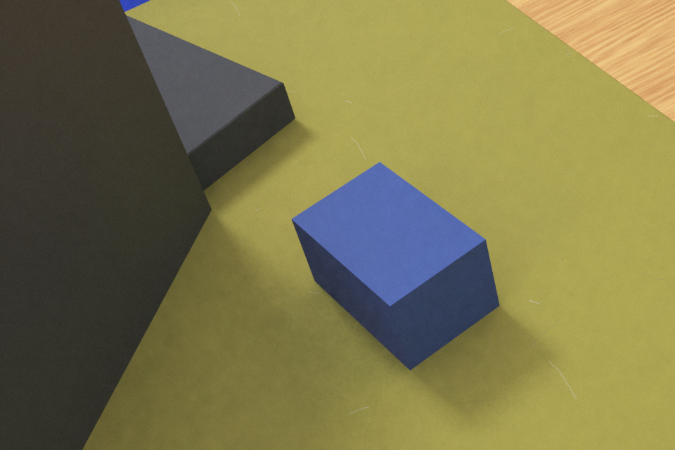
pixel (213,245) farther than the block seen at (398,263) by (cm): 10
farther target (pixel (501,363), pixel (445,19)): pixel (445,19)
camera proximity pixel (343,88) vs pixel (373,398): pixel (373,398)
